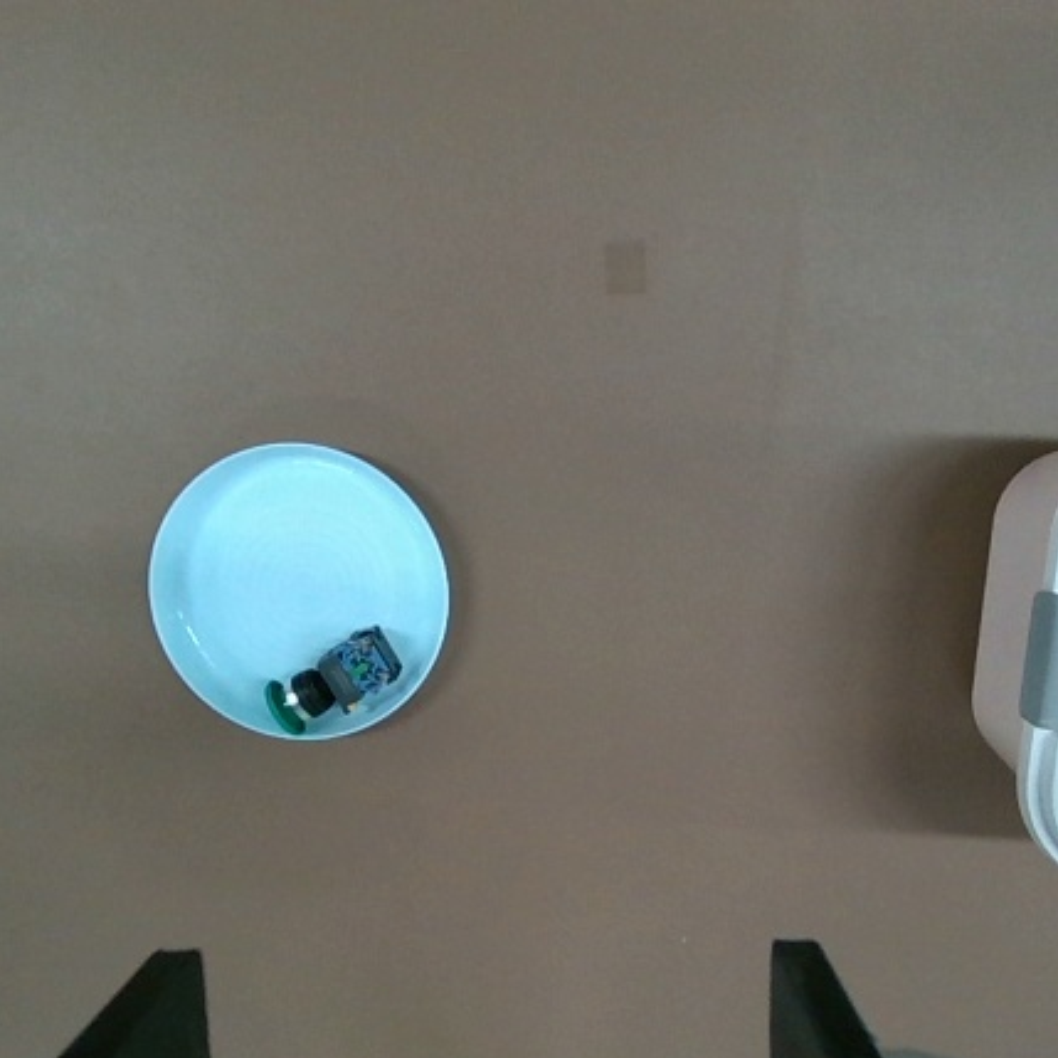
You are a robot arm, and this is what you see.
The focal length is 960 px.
Looking at the picture, what's the actual width of the blue plate? I need it in inches. Roughly is fine. Answer: 7 inches
what depth is the blue plate at
I need it in inches. Roughly is fine. Answer: 23 inches
